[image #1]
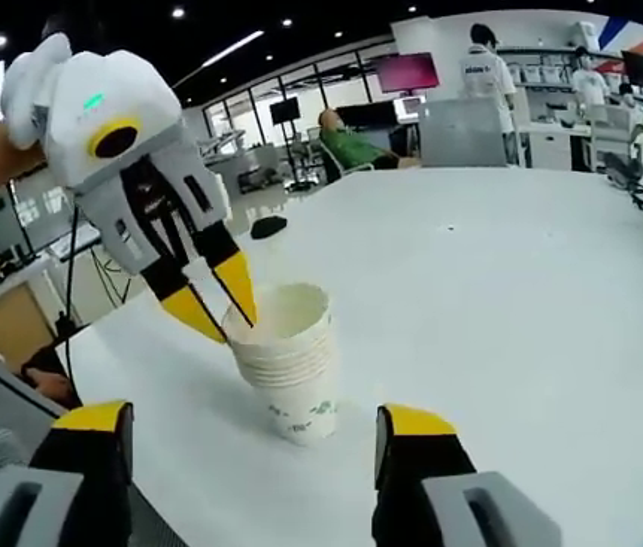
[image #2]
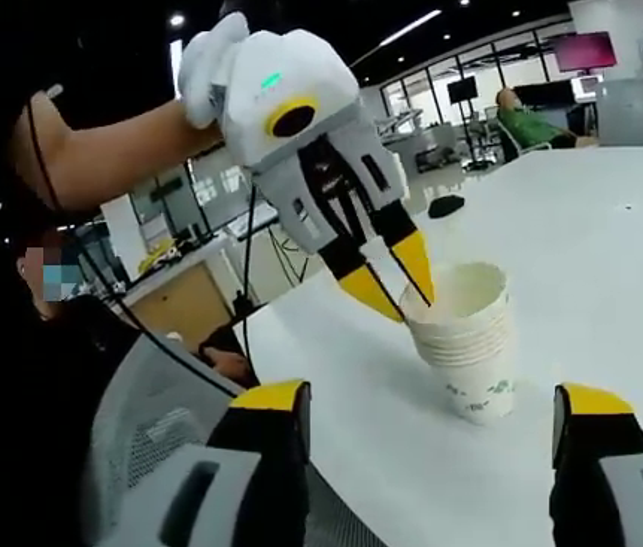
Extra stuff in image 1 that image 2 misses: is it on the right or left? right
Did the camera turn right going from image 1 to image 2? no
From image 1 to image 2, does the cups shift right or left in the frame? right
